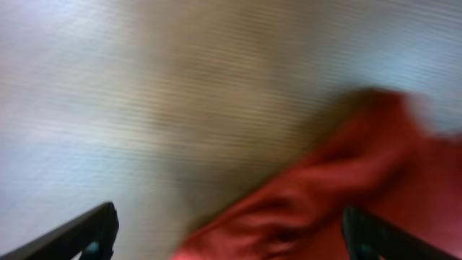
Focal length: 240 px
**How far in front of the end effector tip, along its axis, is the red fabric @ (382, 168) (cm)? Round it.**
approx. 4 cm

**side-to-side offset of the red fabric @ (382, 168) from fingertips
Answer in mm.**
right 91 mm

